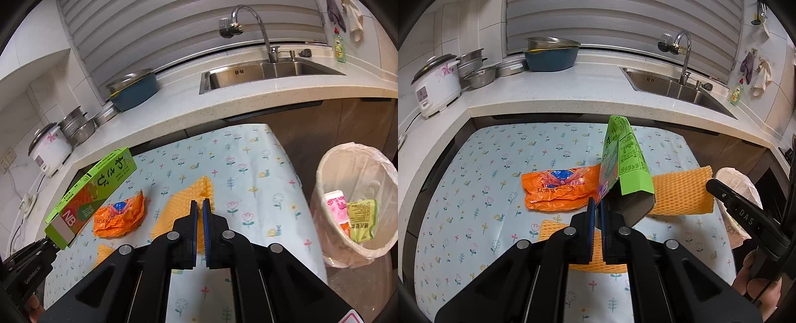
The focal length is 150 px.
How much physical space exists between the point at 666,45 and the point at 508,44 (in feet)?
3.087

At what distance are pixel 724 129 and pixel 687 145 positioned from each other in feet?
0.759

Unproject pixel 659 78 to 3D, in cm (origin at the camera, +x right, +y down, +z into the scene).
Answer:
(36.7, -49.4, 76.3)

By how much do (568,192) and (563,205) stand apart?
0.084 feet

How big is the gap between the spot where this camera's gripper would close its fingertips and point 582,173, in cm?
15.1

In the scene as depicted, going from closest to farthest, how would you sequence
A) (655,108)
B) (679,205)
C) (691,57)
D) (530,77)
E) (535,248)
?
(535,248) → (679,205) → (655,108) → (530,77) → (691,57)

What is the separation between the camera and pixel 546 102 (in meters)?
0.376

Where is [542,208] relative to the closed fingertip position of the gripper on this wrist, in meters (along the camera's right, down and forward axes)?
(-0.086, 0.038, 0.091)

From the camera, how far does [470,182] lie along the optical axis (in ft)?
0.833

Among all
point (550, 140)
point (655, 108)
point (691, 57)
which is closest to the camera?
point (550, 140)

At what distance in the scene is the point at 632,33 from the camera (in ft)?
2.184

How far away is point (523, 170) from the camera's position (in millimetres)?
292

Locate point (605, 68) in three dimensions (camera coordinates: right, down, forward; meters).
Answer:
(0.039, -0.472, 0.678)

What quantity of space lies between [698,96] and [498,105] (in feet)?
3.396

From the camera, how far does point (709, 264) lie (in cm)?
16.6

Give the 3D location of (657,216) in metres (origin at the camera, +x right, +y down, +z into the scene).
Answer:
(0.104, 0.096, 0.238)

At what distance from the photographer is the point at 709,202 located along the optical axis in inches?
6.70

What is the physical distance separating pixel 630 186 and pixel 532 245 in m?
0.063

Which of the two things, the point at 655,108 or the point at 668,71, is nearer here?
the point at 655,108

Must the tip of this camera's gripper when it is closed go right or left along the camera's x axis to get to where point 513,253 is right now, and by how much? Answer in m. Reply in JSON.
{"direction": "left", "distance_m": 0.037}

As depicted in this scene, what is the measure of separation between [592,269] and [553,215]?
0.352ft

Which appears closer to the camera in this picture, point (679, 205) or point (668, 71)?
point (679, 205)

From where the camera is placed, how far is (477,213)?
0.690 ft

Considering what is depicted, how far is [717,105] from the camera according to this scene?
619 mm

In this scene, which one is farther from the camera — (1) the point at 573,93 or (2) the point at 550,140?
(1) the point at 573,93

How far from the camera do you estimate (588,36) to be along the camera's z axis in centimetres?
68.5

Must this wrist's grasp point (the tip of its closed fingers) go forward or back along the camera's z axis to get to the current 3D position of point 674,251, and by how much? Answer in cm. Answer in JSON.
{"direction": "back", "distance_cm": 7.6}
